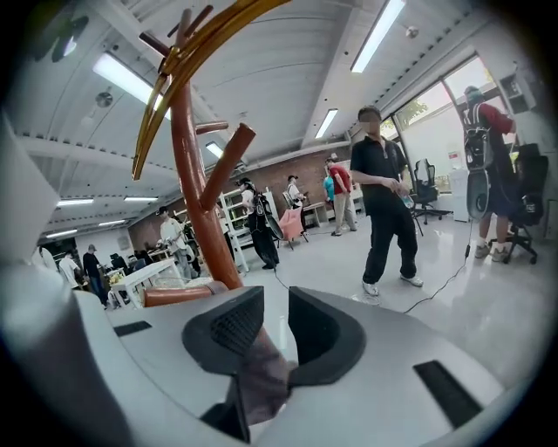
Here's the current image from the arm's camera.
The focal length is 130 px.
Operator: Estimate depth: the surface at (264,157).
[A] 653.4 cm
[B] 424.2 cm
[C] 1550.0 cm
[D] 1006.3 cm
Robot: [B] 424.2 cm
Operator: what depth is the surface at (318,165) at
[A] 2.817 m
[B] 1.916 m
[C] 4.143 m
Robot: [C] 4.143 m
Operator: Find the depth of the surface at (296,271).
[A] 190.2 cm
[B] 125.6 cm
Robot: [A] 190.2 cm
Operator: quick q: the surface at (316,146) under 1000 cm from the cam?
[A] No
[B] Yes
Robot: [B] Yes
